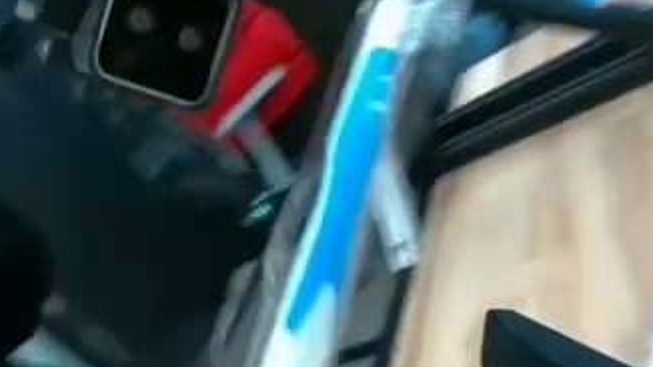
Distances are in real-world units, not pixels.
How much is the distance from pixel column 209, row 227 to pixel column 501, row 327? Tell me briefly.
approx 66.5 centimeters
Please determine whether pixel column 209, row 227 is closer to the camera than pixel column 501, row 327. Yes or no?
No.
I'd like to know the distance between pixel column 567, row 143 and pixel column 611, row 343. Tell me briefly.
I'd say 20.1 centimeters.
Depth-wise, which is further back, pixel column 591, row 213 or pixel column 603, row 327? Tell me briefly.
My answer is pixel column 591, row 213.
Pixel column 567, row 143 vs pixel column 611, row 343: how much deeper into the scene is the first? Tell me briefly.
Roughly 16.1 centimeters farther from the camera.
